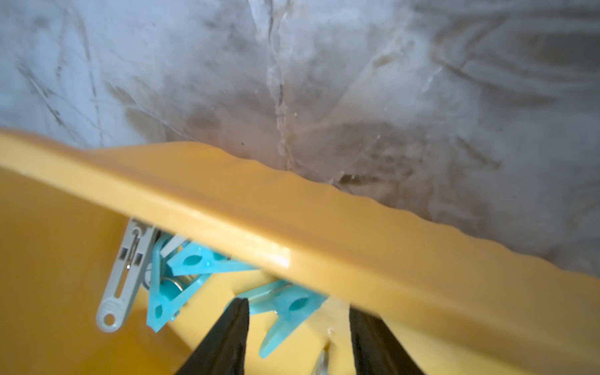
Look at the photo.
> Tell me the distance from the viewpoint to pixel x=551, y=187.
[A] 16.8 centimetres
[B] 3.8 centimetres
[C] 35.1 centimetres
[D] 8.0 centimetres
D
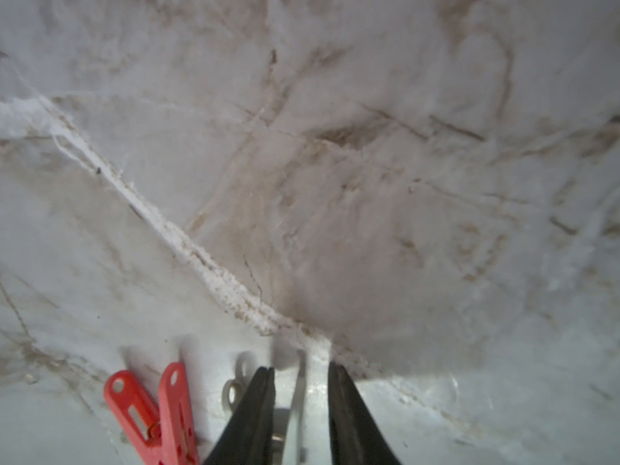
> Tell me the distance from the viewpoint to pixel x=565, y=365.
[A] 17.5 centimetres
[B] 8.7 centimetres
B
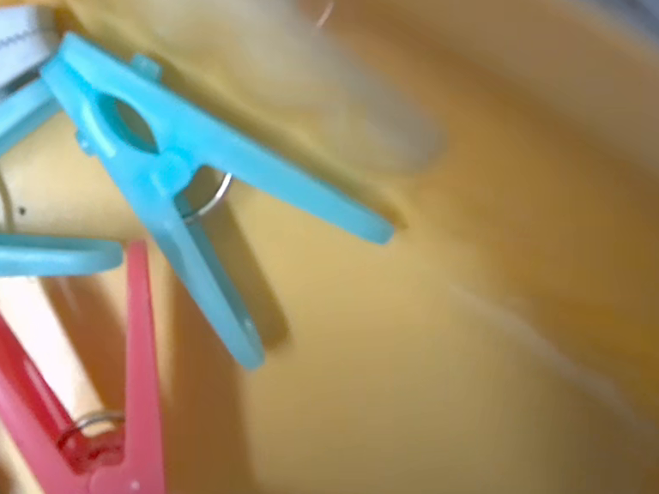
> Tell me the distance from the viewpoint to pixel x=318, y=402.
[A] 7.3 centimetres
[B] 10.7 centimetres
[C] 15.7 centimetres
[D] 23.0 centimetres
B
